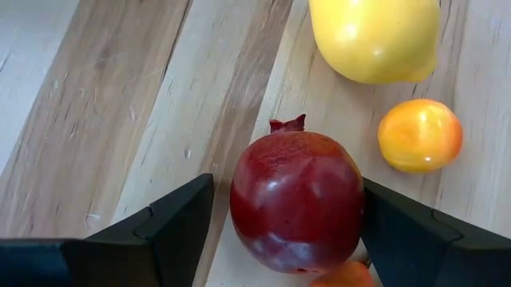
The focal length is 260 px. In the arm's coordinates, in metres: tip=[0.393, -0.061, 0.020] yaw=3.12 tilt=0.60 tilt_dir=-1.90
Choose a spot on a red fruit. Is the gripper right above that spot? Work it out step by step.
Red fruit: at (297, 190)
Spot straight below the gripper: (281, 190)
Gap right in the image ≈ -0.005 m, ignoring height (the point only appears right of the landing spot because of the viewpoint)
Gap up in the image ≈ -0.002 m
Image right, in the arm's axes = (cos(yaw), sin(yaw)) = (cos(3.12), sin(3.12)) = (-1.000, 0.022)
Image up, in the arm's axes = (-sin(yaw), cos(yaw)) = (-0.022, -1.000)
Move = gap right * image right + gap up * image up = -0.005 * (-1.000, 0.022) + (-0.002) * (-0.022, -1.000) = (0.005, 0.002) m
New position = tip + move = (0.393, -0.061) + (0.005, 0.002) = (0.398, -0.059) m
Length of the move = sqrt(0.005^2 + 0.002^2) = 0.005 m
Lined up (within 0.02 m)? 0.005 < 0.02, so yes
